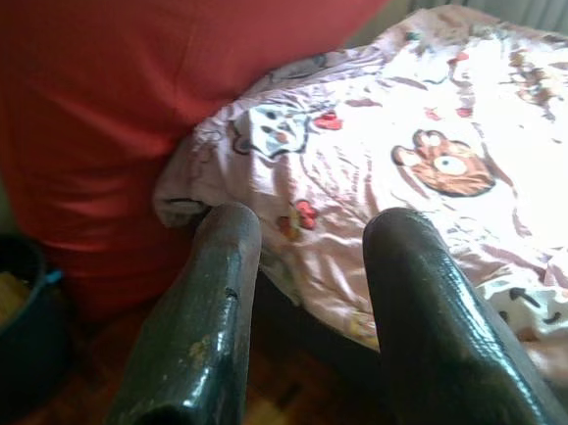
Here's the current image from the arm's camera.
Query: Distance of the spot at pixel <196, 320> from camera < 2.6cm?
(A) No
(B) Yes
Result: A
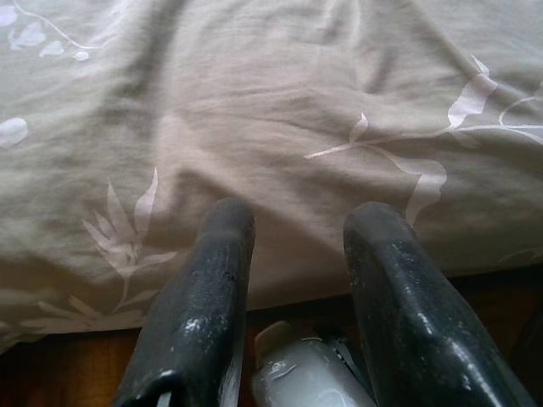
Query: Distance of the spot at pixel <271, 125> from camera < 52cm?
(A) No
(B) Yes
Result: B
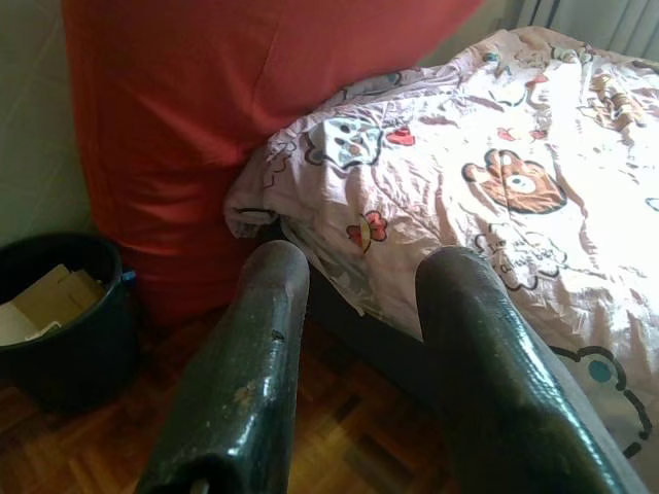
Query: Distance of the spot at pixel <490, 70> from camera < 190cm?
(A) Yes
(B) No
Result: A
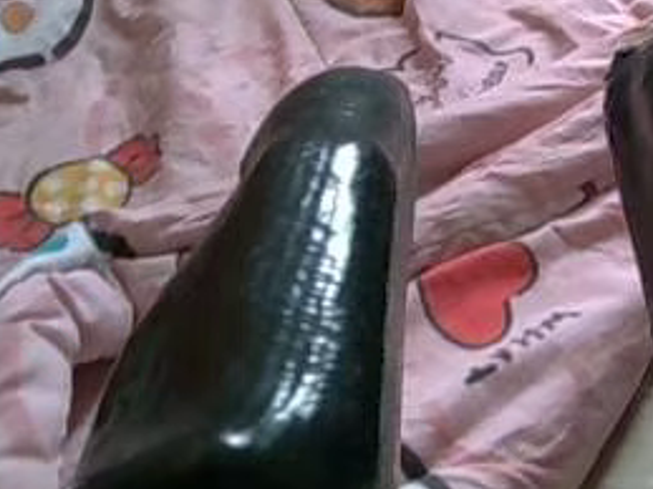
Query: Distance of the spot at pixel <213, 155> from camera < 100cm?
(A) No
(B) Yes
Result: B
